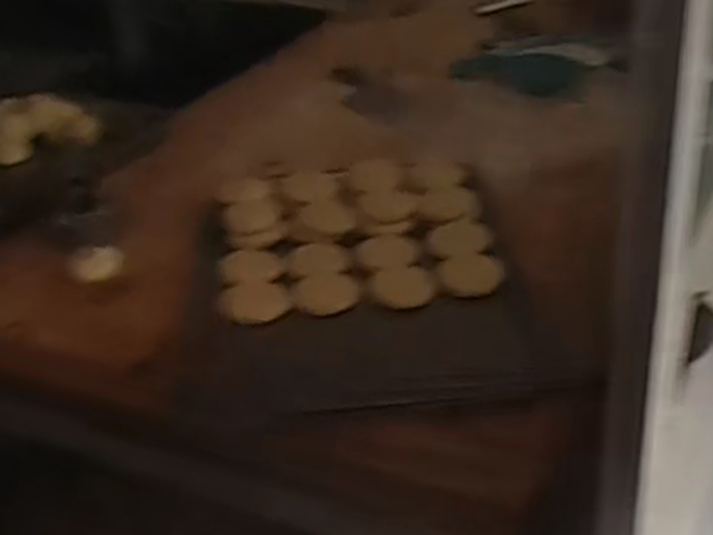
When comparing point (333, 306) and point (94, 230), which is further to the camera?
point (94, 230)

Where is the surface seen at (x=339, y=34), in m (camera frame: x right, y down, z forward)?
(-0.035, -0.464, 1.870)

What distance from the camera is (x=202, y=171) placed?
1302 millimetres

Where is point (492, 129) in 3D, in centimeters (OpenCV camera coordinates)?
(19.1, -19.4, 131.2)

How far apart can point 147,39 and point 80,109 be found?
88.6 cm

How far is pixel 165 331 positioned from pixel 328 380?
173 mm

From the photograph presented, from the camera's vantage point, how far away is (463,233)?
1060 millimetres

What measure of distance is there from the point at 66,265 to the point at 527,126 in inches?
24.76

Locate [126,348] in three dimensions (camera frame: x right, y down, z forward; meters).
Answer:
(-0.224, 0.079, 0.916)

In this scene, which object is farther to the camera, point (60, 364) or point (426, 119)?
point (426, 119)

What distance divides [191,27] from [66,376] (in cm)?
154.9

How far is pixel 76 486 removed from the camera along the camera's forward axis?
4.655 ft

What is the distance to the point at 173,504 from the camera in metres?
1.472

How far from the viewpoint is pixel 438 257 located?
1025 millimetres

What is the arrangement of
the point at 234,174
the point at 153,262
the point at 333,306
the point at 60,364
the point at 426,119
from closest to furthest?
the point at 60,364 → the point at 333,306 → the point at 153,262 → the point at 234,174 → the point at 426,119

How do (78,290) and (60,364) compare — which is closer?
(60,364)

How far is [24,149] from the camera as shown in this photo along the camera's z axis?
144.9cm

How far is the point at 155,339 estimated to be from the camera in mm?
937

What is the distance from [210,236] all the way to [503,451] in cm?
50.4

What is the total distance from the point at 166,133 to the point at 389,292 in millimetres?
587

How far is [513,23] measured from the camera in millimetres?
1575

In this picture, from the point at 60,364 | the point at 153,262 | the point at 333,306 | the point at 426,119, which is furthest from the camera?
the point at 426,119

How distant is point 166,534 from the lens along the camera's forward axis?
1.470 meters
